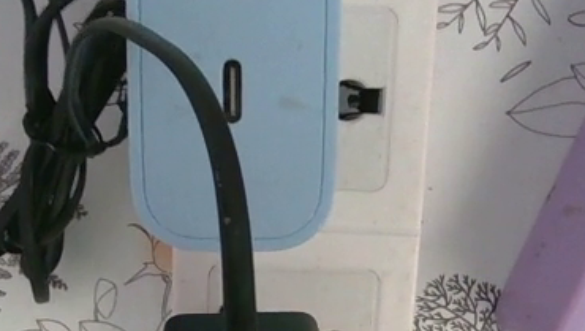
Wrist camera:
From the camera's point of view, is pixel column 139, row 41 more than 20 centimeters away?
No.

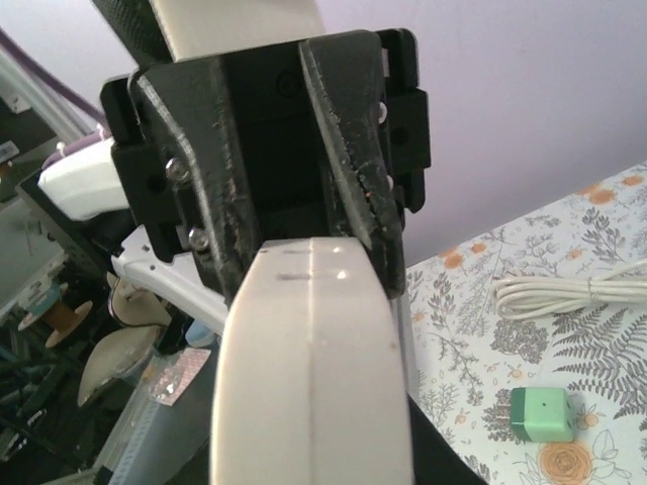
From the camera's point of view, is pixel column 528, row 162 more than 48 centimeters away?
Yes.

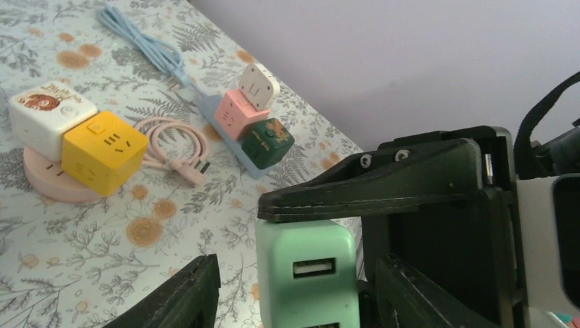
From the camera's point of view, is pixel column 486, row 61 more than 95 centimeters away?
No.

